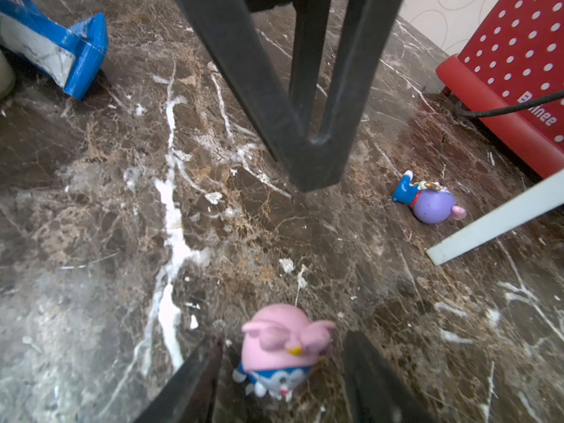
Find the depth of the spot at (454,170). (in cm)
roughly 24.6 cm
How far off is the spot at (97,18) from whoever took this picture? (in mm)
roughly 171 mm
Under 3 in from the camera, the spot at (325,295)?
no
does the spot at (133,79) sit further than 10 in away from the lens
no
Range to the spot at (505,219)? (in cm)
roughly 12.8 cm
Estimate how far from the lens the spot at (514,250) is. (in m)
roughly 0.204 m
